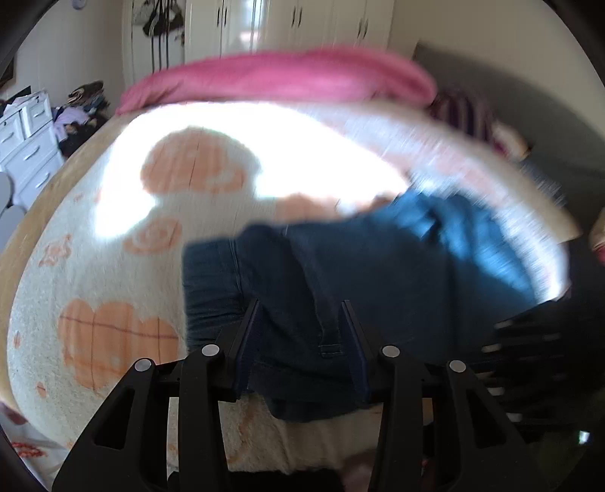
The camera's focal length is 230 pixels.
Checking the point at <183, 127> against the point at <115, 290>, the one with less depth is the point at <115, 290>.
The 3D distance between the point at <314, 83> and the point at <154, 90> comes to 60 centimeters.
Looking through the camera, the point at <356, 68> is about 91 centimeters away.
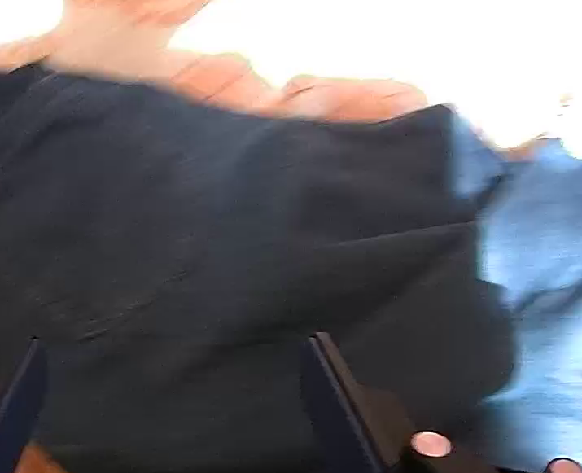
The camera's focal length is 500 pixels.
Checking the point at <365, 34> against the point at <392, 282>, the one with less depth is the point at <392, 282>.
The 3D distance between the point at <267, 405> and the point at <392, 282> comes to 6 centimeters.
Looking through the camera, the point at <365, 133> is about 23 centimeters away.
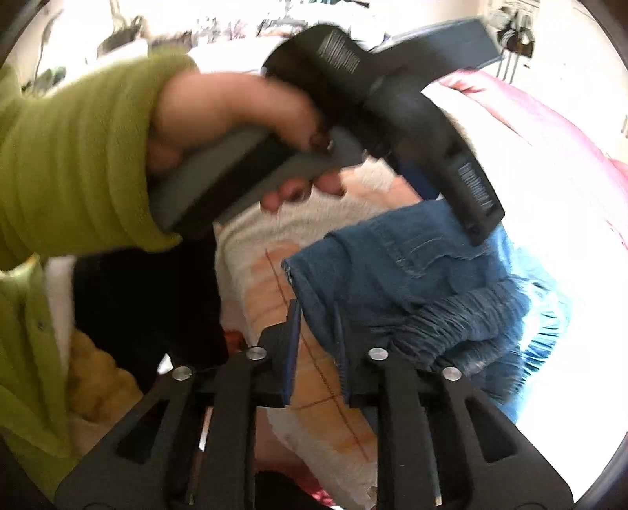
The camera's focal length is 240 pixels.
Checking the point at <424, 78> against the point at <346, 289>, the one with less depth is the point at <424, 78>.
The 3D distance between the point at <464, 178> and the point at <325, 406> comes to 15 centimeters.
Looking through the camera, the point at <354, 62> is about 7 centimeters away.
